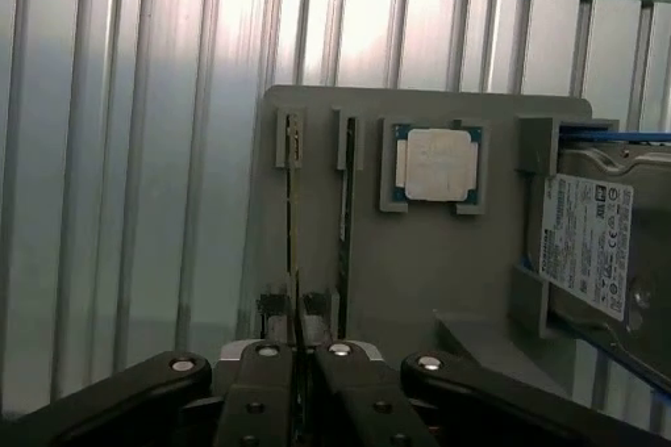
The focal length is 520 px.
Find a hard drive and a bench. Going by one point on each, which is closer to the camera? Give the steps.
Hard drive: pixel (600, 246), depth ~ 24.6 cm
Bench: pixel (48, 154), depth ~ 32.8 cm
Compare the depths: 24.6 < 32.8
Answer: hard drive
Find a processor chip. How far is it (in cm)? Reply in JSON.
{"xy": [436, 164], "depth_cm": 30.9}
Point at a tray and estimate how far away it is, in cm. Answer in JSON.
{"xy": [429, 272], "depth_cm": 32.3}
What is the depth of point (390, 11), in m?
0.33
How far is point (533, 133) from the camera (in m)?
0.30
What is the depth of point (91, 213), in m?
0.33
